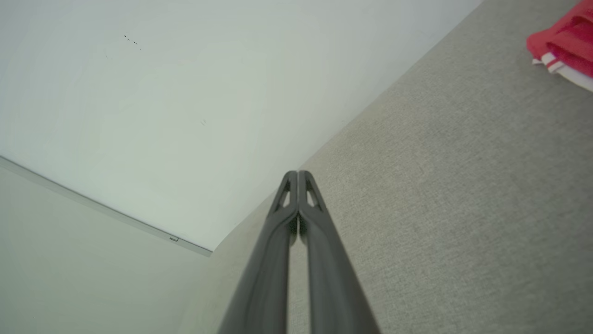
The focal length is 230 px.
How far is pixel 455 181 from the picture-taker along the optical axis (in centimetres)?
19.9

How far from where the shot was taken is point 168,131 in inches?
27.90

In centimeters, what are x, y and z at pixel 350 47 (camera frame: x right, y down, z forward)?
(13.3, -28.1, 53.9)

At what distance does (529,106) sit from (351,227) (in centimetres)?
19.9

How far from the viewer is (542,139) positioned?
162 mm

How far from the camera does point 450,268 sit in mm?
168

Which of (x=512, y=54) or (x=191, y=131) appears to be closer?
(x=512, y=54)

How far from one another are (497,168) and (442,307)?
0.382 feet

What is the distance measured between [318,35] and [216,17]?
0.243 metres

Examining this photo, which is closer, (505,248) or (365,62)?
(505,248)

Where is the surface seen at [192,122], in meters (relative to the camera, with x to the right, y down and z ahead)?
(-0.311, -0.127, 0.685)

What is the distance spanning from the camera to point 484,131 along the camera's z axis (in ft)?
0.662

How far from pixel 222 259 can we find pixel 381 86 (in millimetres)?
631

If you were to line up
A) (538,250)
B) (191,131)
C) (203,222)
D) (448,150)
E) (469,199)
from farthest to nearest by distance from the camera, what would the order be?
(203,222), (191,131), (448,150), (469,199), (538,250)

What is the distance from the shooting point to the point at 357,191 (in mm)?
296

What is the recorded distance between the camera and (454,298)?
0.514 ft

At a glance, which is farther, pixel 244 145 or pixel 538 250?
pixel 244 145

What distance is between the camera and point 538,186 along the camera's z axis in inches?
5.93

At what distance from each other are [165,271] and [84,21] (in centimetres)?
94.7

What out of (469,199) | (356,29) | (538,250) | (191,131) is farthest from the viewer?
(191,131)

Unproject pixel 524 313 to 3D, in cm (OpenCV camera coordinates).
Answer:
(13.7, 8.9, 12.6)

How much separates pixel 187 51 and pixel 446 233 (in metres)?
0.654

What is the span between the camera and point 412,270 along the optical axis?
7.41 inches
